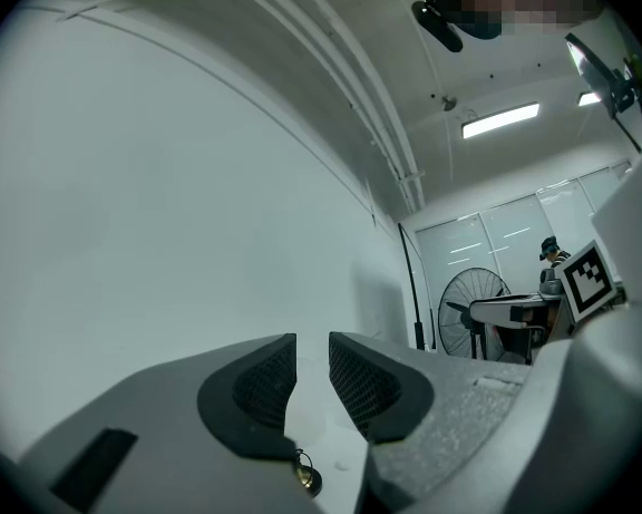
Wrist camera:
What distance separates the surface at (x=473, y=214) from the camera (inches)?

86.6 in.

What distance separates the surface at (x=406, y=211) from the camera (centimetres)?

292.8 cm.

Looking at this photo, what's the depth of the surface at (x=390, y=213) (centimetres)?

305.0 cm.

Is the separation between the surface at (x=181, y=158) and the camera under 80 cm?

Yes.

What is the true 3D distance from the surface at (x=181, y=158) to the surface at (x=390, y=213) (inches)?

128.5 in.

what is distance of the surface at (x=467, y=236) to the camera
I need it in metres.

2.219 m.

